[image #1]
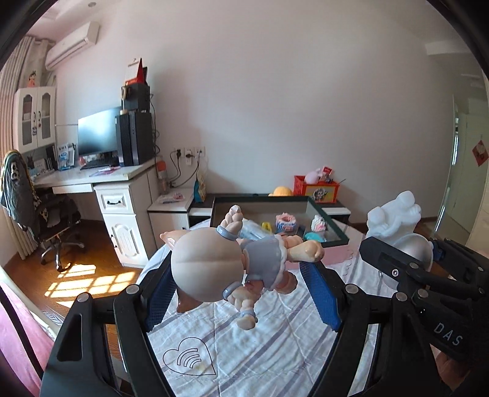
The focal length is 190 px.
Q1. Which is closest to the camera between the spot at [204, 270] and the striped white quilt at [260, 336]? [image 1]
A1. The spot at [204, 270]

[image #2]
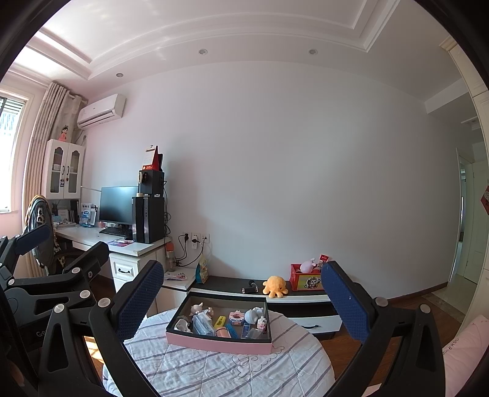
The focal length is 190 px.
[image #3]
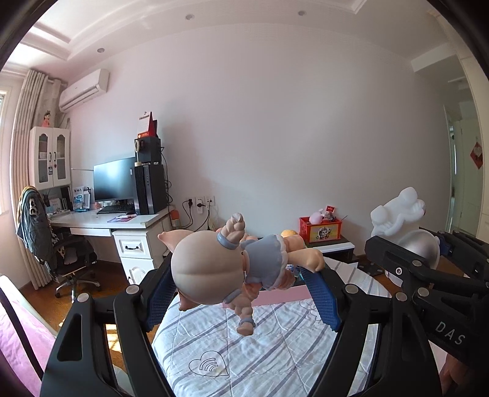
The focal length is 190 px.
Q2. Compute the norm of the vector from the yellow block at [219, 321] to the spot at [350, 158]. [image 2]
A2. 1692 mm

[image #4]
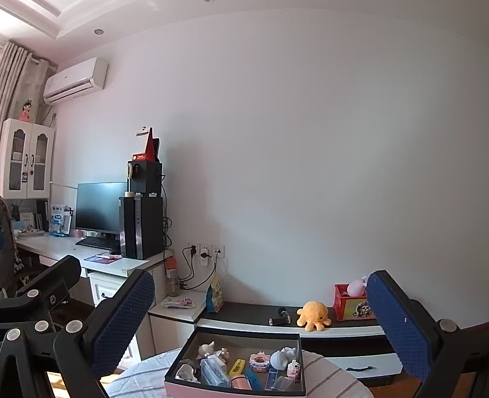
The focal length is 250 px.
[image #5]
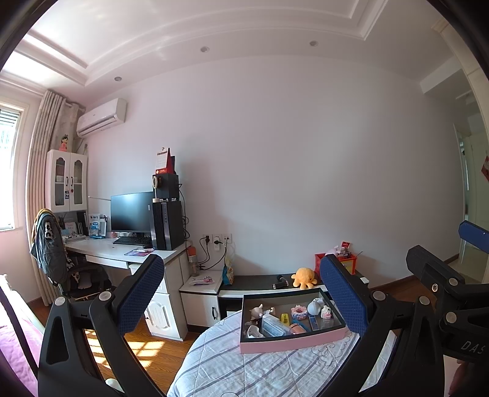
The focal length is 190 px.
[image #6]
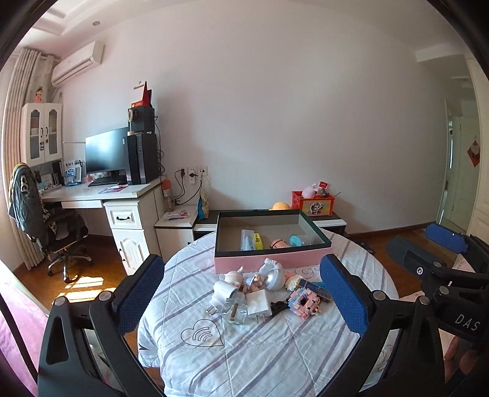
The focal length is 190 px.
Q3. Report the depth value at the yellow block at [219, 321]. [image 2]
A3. 521 mm

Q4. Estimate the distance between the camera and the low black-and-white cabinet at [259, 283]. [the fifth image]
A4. 1396 mm

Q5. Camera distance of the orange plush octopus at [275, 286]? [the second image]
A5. 1300 mm

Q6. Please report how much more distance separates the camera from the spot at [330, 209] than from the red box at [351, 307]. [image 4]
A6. 238 mm

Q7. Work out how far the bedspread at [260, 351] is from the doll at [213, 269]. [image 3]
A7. 306 mm

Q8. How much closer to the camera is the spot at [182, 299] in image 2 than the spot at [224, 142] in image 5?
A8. 341 mm

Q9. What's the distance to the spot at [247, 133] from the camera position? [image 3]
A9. 1509 mm

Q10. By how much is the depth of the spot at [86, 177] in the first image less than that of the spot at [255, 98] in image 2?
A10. 624 mm

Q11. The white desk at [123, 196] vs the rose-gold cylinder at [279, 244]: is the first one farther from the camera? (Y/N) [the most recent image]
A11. Y

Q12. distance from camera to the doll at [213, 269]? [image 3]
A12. 78 mm

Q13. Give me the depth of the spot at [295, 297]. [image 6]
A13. 292 mm

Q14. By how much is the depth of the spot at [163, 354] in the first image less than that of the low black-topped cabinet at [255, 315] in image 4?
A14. 1259 mm

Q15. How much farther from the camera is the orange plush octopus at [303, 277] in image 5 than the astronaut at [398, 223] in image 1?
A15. 1177 mm

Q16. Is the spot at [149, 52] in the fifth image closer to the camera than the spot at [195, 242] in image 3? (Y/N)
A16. N

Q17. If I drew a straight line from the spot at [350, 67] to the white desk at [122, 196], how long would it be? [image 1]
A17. 2073 mm

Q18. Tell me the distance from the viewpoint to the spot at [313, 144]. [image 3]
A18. 1512 mm

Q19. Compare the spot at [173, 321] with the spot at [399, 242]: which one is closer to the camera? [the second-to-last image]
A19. The spot at [173, 321]

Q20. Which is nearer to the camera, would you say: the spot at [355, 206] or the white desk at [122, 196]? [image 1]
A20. The white desk at [122, 196]

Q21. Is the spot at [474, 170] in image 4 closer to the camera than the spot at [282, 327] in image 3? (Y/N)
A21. N

